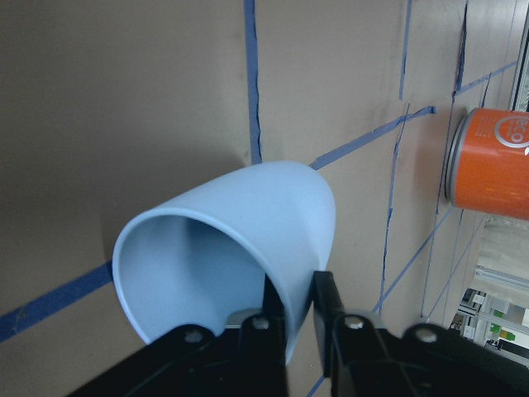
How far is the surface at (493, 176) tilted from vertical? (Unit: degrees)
1
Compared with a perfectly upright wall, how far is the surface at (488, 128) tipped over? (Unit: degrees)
3
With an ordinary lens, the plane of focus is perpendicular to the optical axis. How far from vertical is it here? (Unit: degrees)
35
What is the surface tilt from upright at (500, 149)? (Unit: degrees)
2
